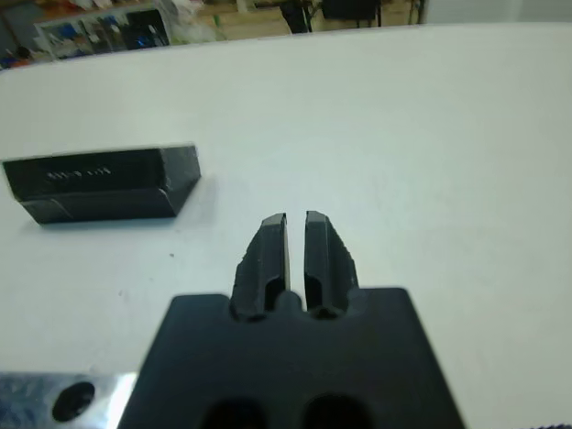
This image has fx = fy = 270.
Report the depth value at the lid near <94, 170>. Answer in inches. 8.2in
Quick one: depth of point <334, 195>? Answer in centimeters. 21.5cm
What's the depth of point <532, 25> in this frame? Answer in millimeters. 516mm
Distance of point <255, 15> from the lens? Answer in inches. 83.1in
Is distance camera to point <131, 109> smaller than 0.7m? Yes
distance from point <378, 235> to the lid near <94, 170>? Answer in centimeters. 21.1cm
